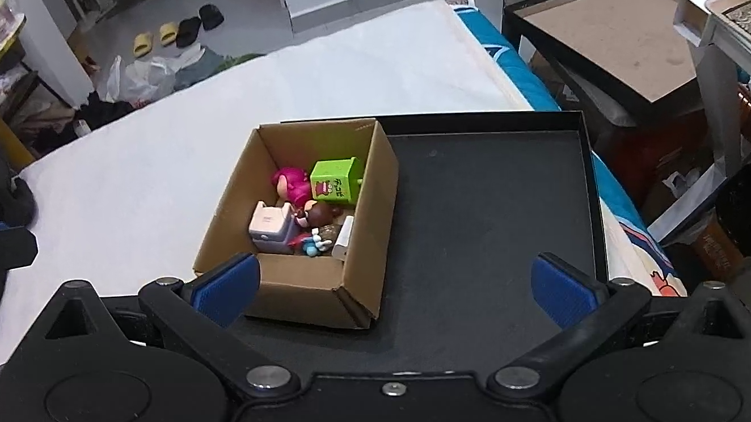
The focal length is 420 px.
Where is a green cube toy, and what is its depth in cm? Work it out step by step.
Pixel: (333, 180)
Opposite edges: (337, 160), (337, 202)
Size in the image = 202 - 160 = 42 px
Actual size ≈ 4.8 cm
Depth = focal length * actual size / size in the image = 420 * 4.8 / 42 = 48.0 cm
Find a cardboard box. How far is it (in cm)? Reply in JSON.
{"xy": [327, 292], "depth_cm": 32.7}
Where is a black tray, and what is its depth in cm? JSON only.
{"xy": [459, 308], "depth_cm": 39.9}
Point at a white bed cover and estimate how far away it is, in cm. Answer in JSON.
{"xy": [128, 198], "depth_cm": 59.9}
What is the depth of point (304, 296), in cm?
33.7
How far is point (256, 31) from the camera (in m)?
1.832
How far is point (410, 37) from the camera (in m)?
0.725
